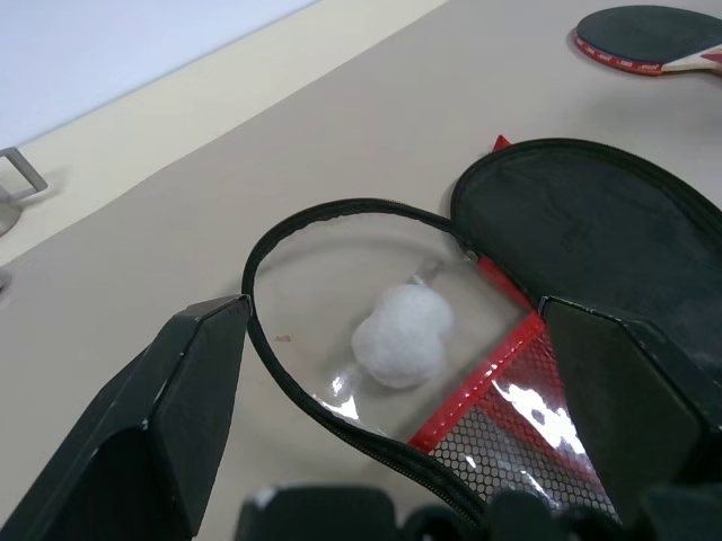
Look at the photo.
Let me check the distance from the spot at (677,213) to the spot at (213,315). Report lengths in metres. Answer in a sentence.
The spot at (677,213) and the spot at (213,315) sit about 0.353 meters from each other.
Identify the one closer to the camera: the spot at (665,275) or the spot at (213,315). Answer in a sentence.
The nearer to the camera, of the spot at (665,275) and the spot at (213,315), is the spot at (213,315).
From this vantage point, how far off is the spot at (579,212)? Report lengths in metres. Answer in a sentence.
Seen from the camera, the spot at (579,212) lies at a depth of 0.325 meters.
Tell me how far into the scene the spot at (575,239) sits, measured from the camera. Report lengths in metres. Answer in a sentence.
Looking through the camera, the spot at (575,239) is about 0.309 meters away.
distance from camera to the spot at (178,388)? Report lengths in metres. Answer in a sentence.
The estimated depth of the spot at (178,388) from the camera is 0.063 meters.
